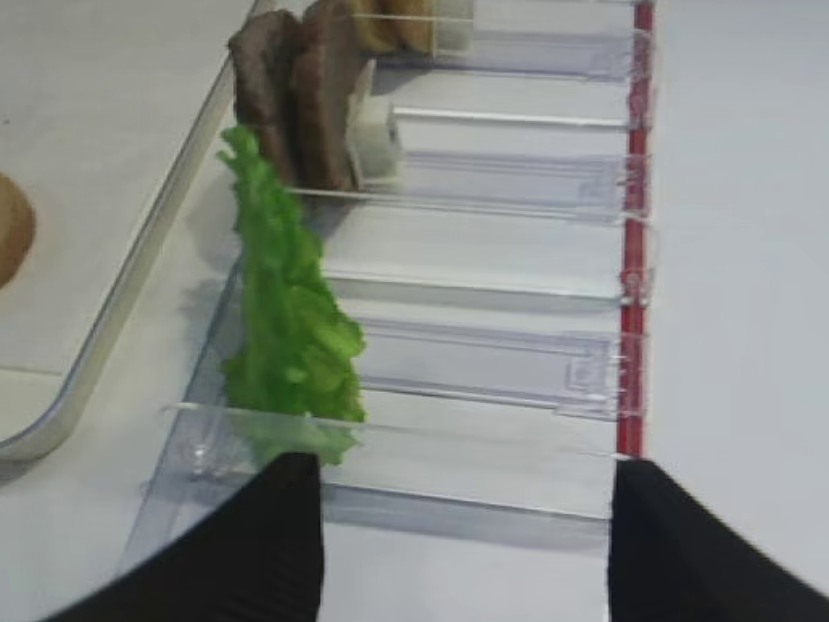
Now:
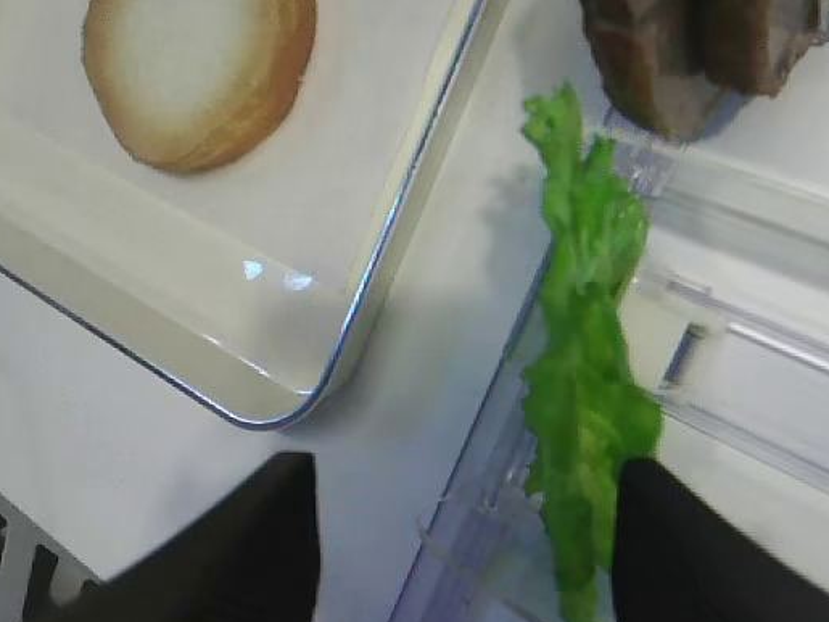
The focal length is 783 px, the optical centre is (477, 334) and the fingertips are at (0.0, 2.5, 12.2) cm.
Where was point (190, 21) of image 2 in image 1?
out of view
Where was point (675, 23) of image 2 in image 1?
[283, 131]
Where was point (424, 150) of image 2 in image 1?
[135, 257]
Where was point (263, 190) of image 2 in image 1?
out of view
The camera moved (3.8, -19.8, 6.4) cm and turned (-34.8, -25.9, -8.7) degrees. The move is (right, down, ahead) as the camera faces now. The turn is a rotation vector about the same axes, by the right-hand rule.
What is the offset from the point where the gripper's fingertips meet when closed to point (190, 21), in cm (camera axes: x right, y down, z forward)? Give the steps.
Match in image 1: out of view, so can't triangulate
Estimated depth ≈ 27.3 cm
Right of the camera ≈ -9.9 cm
Down from the camera ≈ -10.8 cm
Offset = (right, down, depth) - fingertips = (-9.9, -10.8, 27.3) - (0.0, 2.5, 12.2) = (-9.9, -13.3, 15.1) cm
If I closed now, would that point be between the fingertips? no
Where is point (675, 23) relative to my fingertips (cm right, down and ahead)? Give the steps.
Match in image 1: (283, 131)
Lens distortion: small
Without the rotation = (283, 131) rotated by (34.8, 25.9, 8.7) degrees = (751, -597)
Parallax in y = -597 - 23 = -620 px
Pixels from centre = -597 - 334 = -931 px
Depth = (focal length * move down - pixels from centre * move ahead) / parallax = (783 * (-19.8) - (-931) * 6.4) / (-620) = (-15503.4 - (-5958.4)) / (-620) = -9545 / (-620) = 15.4 cm
Right of the camera = (x - centre x) * depth / focal length = (675 - 477) * 15.4 / 783 = 3.9 cm
Down from the camera = (y - centre y) * depth / focal length = (23 - 334) * 15.4 / 783 = -6.1 cm
Offset = (right, down, depth) - fingertips = (3.9, -6.1, 15.4) - (0.0, 2.5, 12.2) = (3.9, -8.6, 3.2) cm
If I closed now, would that point be between the fingertips? no
